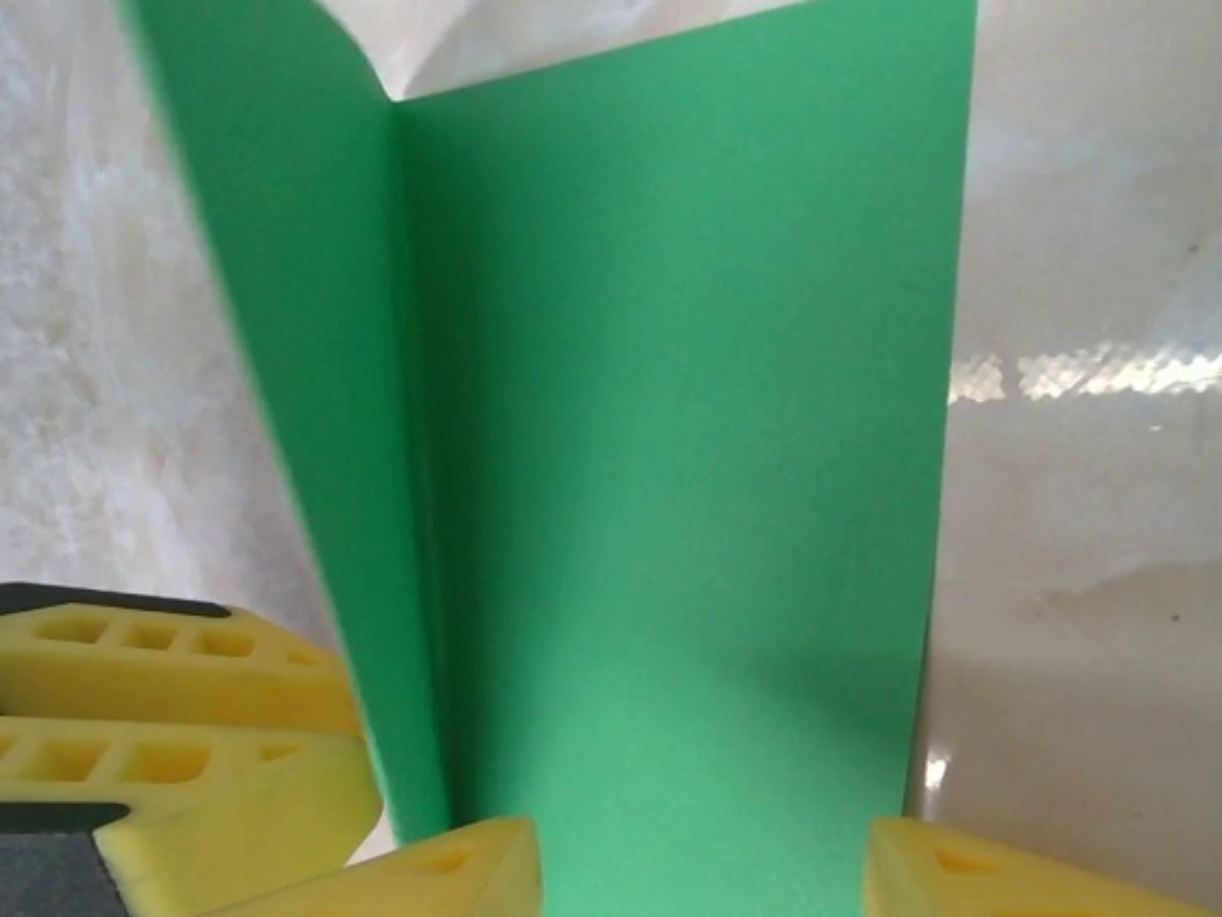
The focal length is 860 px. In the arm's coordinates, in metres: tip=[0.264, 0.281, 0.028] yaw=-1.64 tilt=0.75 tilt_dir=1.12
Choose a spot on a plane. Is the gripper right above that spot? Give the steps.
Plane: at (679, 549)
Going straight down, the gripper lands at: (794, 798)
Error right in the picture ≈ -0.016 m
Error up in the picture ≈ 0.030 m
Picture right, in the arm's axes = (cos(yaw), sin(yaw)) = (cos(-1.64), sin(-1.64)) = (-0.069, -0.998)
Picture up, in the arm's axes = (-sin(yaw), cos(yaw)) = (0.998, -0.069)
Move = error right × picture right + error up × picture up = -0.016 × (-0.069, -0.998) + 0.030 × (0.998, -0.069) = (0.031, 0.014) m
New position = tip + move = (0.264, 0.281) + (0.031, 0.014) = (0.295, 0.295) m
Distance to move = √(0.031² + 0.014²) = 0.034 m
Lined up (within 0.02 m)? 0.034 ≥ 0.02, so no
